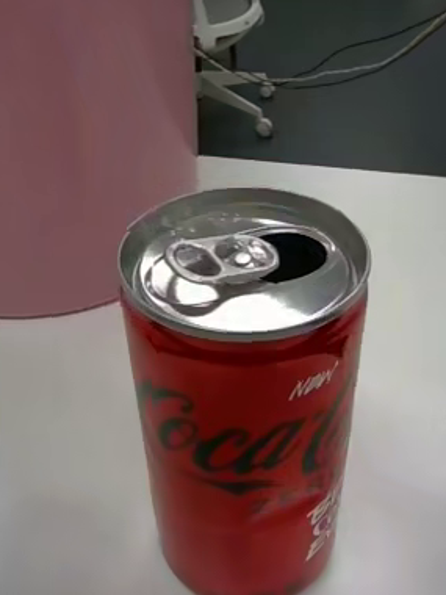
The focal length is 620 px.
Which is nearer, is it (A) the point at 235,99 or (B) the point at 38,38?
(B) the point at 38,38

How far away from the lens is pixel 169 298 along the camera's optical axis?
0.384 ft

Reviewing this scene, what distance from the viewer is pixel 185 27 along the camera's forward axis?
0.245 metres

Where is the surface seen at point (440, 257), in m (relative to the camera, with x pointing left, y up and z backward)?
(-0.105, 0.020, -0.296)

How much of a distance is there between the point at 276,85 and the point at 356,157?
0.757 metres

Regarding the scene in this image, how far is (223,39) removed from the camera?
7.014 feet

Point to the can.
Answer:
(248, 404)

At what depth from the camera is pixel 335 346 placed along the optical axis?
0.118 metres

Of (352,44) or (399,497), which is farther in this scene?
(352,44)

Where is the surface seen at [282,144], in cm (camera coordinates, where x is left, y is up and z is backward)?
(-22.7, 58.5, -231.3)

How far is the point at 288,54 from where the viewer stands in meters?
3.155

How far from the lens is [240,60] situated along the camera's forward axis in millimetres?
3077

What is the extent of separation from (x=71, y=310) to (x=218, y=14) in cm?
212.7

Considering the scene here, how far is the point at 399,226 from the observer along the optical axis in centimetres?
31.8

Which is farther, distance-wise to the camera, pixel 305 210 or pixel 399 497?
pixel 399 497

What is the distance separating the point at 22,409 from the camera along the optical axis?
23.1 centimetres

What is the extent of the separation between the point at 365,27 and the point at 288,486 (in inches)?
152.03

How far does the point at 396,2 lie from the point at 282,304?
4.504 meters
